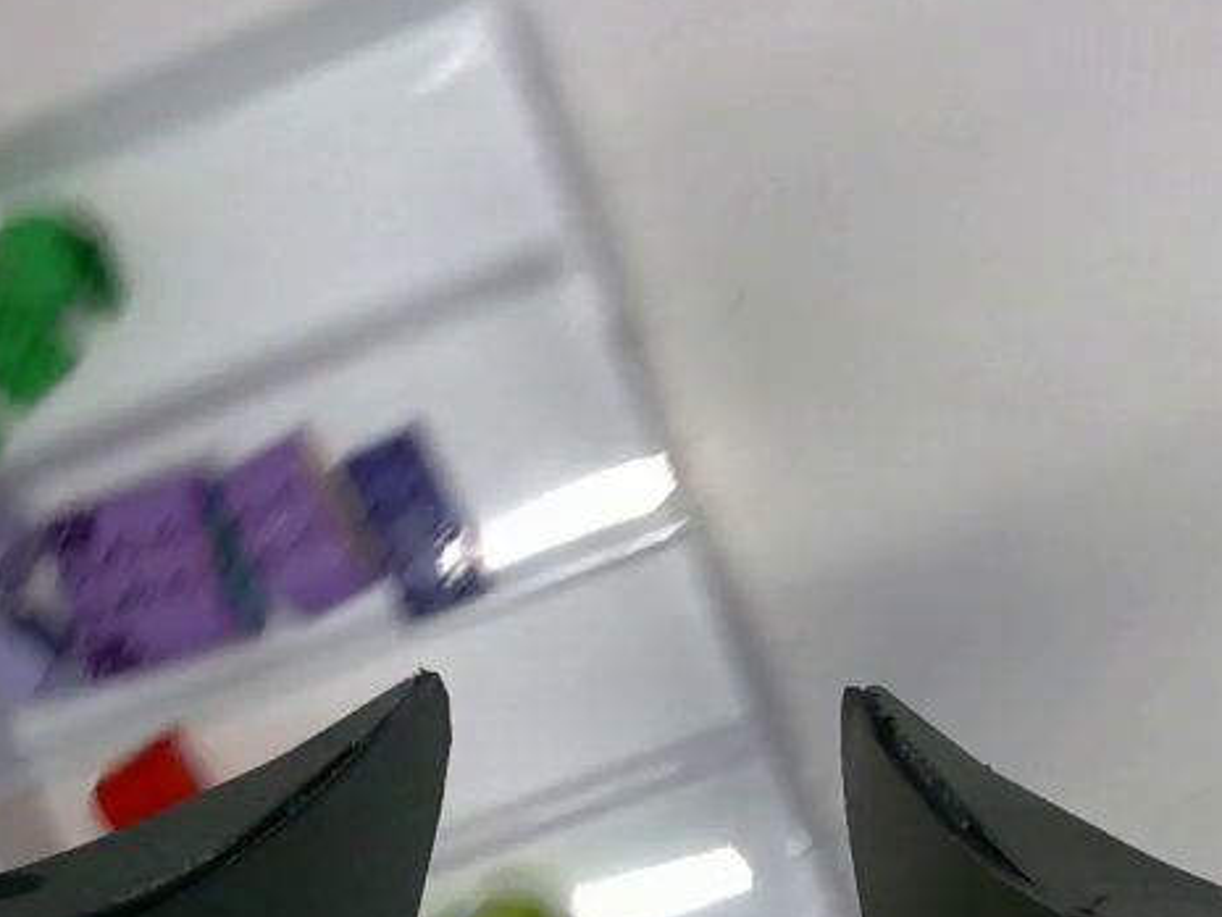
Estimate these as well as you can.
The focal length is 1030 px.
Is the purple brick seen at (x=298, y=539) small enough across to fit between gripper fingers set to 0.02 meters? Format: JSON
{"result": false}
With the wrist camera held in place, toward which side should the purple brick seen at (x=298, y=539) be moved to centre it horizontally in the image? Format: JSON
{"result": "right"}
